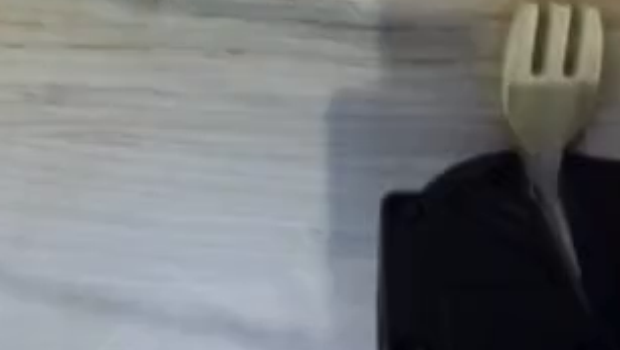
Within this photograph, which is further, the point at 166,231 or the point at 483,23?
the point at 166,231

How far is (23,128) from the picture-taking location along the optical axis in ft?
0.668

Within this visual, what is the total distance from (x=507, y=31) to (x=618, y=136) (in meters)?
0.045

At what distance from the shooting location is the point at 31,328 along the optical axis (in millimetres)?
230

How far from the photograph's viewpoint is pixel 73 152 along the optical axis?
20.6cm

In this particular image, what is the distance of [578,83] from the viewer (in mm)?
197

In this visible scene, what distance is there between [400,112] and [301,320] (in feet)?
0.237

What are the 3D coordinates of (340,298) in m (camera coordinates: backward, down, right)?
(-0.224, 0.037, 0.009)

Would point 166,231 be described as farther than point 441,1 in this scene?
Yes

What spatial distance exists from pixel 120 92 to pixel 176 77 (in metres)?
0.016

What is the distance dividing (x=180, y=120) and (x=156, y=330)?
68mm

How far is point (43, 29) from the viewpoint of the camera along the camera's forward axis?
0.630 feet

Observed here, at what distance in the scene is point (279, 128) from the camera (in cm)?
20.1

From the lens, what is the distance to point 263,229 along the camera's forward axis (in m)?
0.214

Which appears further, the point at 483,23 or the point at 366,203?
the point at 366,203

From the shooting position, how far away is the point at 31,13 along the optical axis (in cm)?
19.0

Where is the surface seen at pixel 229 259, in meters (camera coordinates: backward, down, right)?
(-0.219, 0.024, -0.023)

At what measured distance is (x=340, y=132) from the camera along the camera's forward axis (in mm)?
201

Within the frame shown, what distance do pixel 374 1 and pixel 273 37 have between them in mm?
28

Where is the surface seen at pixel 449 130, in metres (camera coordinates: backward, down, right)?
(-0.200, -0.012, 0.039)
